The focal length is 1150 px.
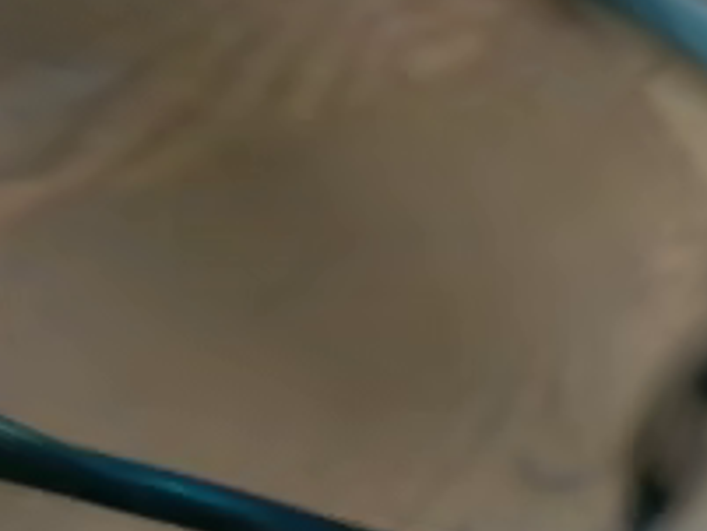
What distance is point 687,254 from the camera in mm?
761

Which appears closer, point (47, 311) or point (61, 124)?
point (47, 311)

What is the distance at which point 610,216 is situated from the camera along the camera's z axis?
709 mm

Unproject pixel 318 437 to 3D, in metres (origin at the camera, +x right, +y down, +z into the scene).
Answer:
(-0.011, 0.066, 0.450)

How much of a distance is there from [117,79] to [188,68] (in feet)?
0.13

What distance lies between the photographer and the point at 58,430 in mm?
384

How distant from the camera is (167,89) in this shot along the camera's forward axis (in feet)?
1.64

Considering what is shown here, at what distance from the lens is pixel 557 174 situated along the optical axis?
69.1 centimetres

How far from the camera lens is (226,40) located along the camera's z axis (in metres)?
0.54

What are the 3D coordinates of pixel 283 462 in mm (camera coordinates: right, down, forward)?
(-23, 72, 434)

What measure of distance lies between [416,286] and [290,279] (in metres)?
0.08

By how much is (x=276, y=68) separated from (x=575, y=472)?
237 millimetres

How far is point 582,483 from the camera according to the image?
545 mm

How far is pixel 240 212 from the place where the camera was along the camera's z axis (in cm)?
48.9

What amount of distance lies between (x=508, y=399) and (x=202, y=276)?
164 millimetres

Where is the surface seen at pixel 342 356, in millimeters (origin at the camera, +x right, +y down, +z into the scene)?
(-2, 38, 483)

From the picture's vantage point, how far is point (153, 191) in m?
0.46

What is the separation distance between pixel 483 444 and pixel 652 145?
376mm

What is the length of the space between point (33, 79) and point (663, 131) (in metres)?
0.52
